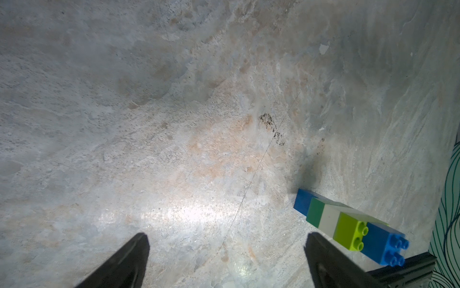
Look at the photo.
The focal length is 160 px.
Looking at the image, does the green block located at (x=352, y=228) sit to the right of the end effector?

yes

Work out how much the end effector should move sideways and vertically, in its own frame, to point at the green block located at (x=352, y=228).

right: 13.4 cm / down: 6.3 cm

